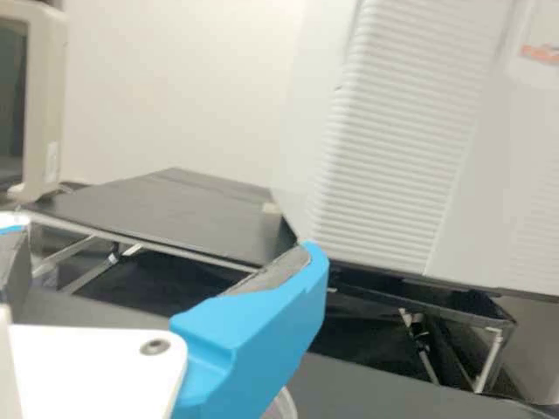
A string stretched from point 512,161 to point 313,186 would measure nineteen centimetres.
The estimated depth of point 196,145 from the camera is one hundred thirty-two centimetres.
The depth of point 95,181 exceeds that of point 339,258 by ninety-nine centimetres.
